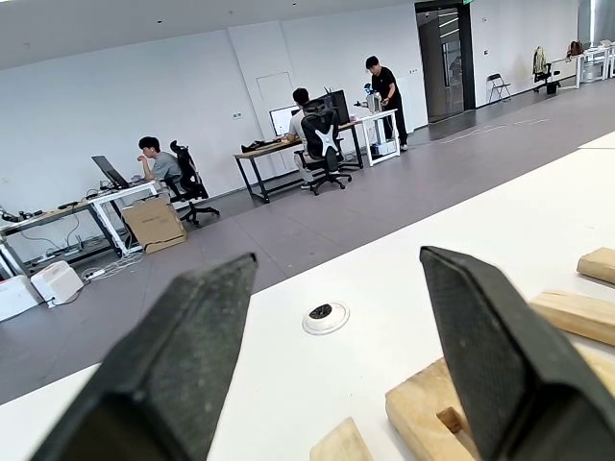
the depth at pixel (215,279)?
Approx. 72 mm
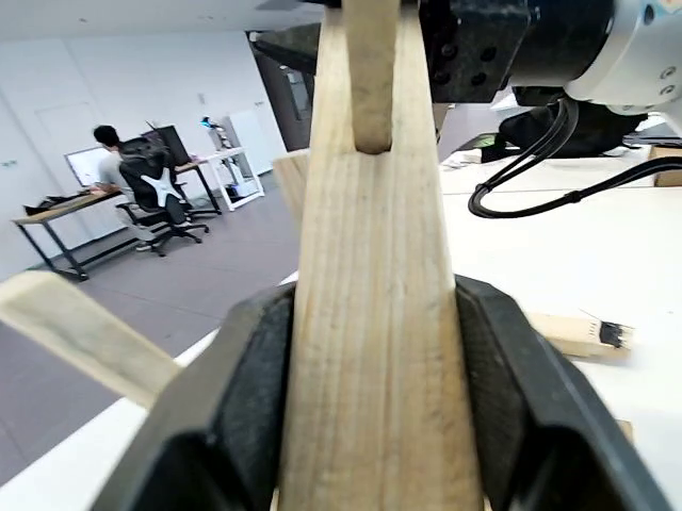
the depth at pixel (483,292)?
Approx. 75 mm
